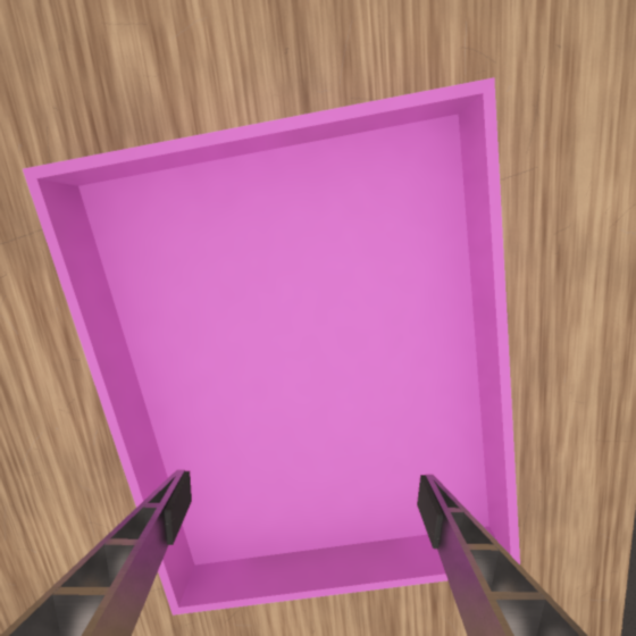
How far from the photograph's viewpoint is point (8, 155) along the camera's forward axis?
0.231 meters

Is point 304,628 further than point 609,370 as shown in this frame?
Yes

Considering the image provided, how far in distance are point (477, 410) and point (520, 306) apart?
80 millimetres

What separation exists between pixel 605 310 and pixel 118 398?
332mm

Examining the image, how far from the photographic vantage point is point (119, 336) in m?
0.250

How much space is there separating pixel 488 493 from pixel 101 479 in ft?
0.981

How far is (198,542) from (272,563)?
6.2 cm

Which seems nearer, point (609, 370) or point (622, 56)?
point (622, 56)

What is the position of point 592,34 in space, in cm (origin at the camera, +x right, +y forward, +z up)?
(15.9, 21.2, 16.4)

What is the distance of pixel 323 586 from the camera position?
26.4 centimetres

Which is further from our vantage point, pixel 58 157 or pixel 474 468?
pixel 474 468

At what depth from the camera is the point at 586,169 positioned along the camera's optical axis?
0.229 meters

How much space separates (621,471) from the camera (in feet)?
0.917

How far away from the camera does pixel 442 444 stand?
0.894 feet

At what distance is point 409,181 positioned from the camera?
0.229 metres

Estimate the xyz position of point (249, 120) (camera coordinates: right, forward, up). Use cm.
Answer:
(-4.2, 22.5, 12.1)

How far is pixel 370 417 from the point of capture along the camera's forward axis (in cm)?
26.8

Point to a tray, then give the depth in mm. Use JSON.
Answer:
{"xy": [299, 337], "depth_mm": 254}
